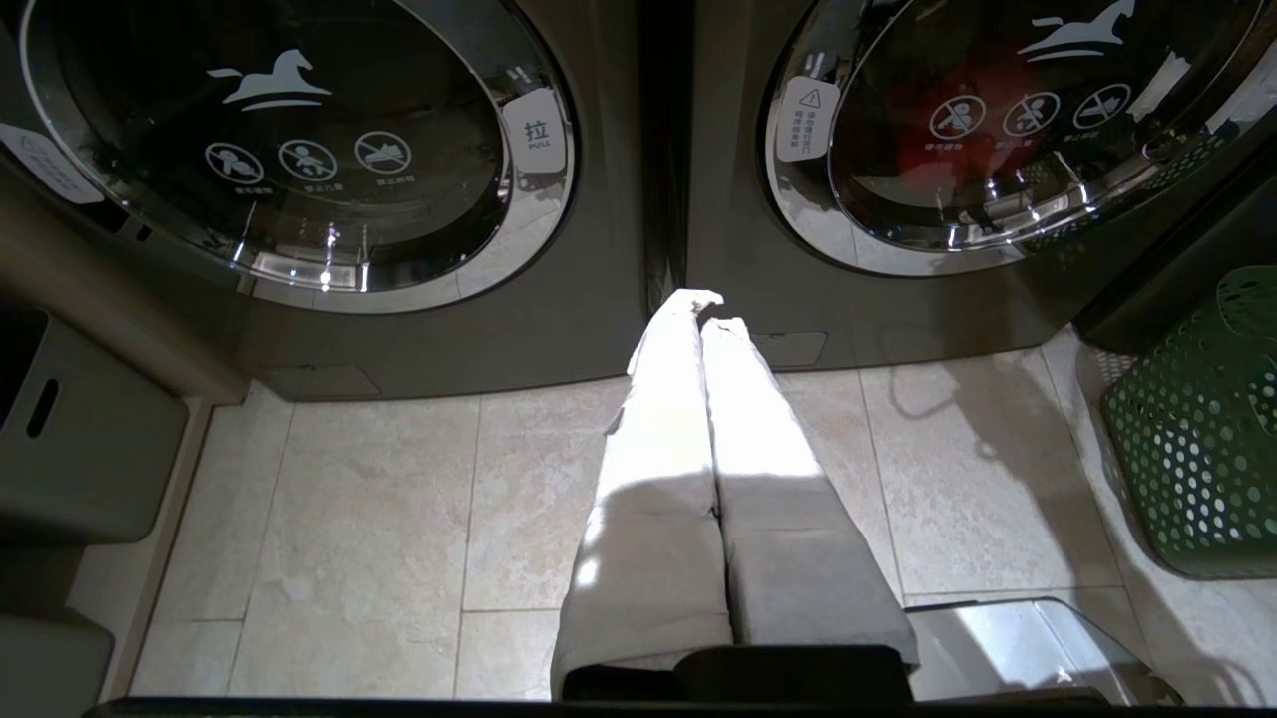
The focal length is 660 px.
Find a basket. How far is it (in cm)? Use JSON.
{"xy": [1197, 469], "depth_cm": 88.7}
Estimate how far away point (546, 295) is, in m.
0.925
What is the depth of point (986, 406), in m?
1.133
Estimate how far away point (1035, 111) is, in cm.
67.0
